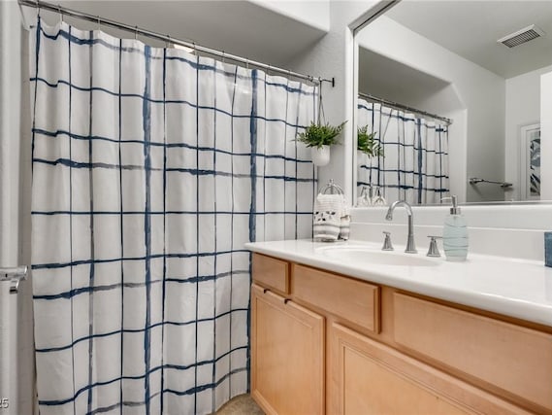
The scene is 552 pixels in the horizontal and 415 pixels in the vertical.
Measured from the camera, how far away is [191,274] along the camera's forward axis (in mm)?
1426

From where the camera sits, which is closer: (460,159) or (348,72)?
(460,159)

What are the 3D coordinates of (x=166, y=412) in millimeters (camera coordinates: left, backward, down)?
(523, -1399, 974)

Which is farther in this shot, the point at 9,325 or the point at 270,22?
the point at 270,22

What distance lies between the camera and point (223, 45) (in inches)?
71.3

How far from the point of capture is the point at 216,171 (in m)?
1.51

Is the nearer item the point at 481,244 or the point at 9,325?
the point at 9,325

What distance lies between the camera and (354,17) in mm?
1611

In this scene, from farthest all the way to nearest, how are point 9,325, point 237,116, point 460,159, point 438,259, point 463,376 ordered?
point 237,116 → point 460,159 → point 438,259 → point 9,325 → point 463,376

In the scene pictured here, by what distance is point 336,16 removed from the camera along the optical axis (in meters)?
1.71

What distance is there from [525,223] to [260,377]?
123 centimetres

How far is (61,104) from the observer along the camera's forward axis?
1.18m

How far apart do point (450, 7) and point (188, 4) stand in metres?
1.19

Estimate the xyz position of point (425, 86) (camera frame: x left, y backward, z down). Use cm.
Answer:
(-70, -143, -56)

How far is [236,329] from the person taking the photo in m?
1.59

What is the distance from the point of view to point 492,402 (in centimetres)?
60

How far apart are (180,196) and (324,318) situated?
838mm

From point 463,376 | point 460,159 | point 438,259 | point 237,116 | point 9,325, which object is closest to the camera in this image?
point 463,376

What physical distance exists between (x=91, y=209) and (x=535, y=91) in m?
1.75

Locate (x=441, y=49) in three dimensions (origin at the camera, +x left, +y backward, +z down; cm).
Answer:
(-73, -134, -70)

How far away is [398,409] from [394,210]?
879 millimetres

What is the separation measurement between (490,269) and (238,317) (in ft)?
3.80

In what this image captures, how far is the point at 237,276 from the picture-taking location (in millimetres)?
1594
